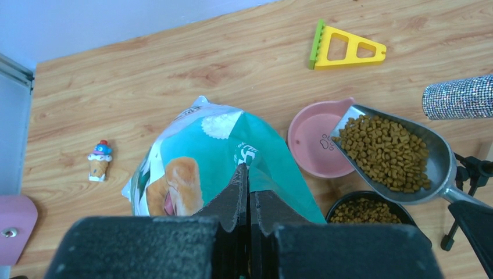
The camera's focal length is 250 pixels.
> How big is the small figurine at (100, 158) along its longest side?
Probably 7.6 cm.
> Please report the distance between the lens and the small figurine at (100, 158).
Estimated at 47.0 cm.
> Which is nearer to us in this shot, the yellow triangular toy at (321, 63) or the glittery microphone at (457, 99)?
The glittery microphone is nearer the lens.
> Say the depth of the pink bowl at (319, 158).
About 41.5 cm.
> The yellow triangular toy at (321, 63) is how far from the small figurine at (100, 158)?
~45.5 cm
